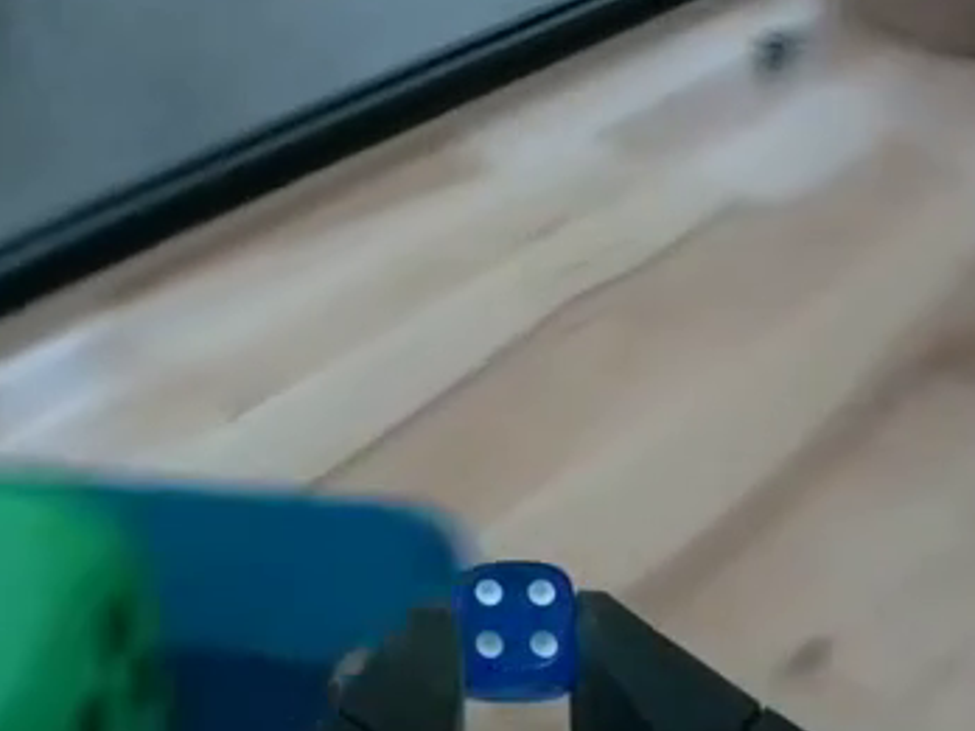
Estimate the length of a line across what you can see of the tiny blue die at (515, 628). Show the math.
Physical size ≈ 1.5 cm
Opposite edges: (515, 564), (515, 701)
Size in the image = 701 − 564 = 137 px
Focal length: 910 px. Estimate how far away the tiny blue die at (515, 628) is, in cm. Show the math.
Distance = focal length × physical size / size in the image = 910 × 1.5 / 137 = 10.0 cm
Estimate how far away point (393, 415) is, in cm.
31.3
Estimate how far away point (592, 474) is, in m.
0.299
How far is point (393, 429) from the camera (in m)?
0.309
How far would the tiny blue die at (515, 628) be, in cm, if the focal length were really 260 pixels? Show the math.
Distance = focal length × physical size / size in the image = 260 × 1.5 / 137 = 2.8 cm
